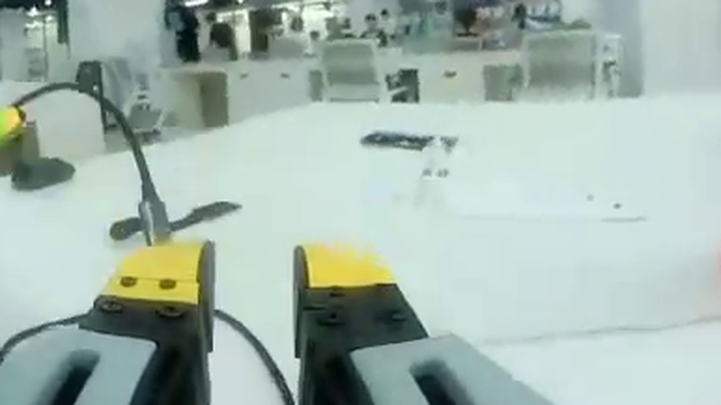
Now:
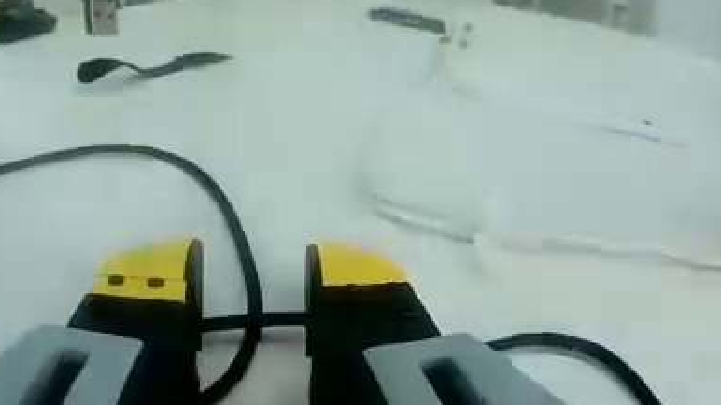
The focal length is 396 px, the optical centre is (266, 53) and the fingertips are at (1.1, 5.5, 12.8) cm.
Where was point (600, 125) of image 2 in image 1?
[575, 215]
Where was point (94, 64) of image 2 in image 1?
[125, 223]
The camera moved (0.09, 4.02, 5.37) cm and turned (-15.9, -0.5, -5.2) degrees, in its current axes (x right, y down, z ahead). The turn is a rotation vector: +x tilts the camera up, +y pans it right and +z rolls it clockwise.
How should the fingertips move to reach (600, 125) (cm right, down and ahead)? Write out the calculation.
Same point in image 1: (575, 215)
Lens distortion: too large to triangulate
Depth: about 21.5 cm
Right of the camera: about 25.2 cm
Down from the camera: about 5.5 cm
From the fingertips = (right, down, depth) - fingertips = (25.2, 5.5, 21.5) - (1.1, 5.5, 12.8) = (24.1, 0.0, 8.7) cm
If I closed now, would that point be between the fingertips? no
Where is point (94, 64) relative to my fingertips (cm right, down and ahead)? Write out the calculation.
Same point in image 1: (125, 223)
Lens distortion: too large to triangulate
Depth: about 29.0 cm
Right of the camera: about -13.6 cm
Down from the camera: about 0.9 cm
From the fingertips = (right, down, depth) - fingertips = (-13.6, 0.9, 29.0) - (1.1, 5.5, 12.8) = (-14.7, -4.6, 16.2) cm
If I closed now, would that point be between the fingertips? no
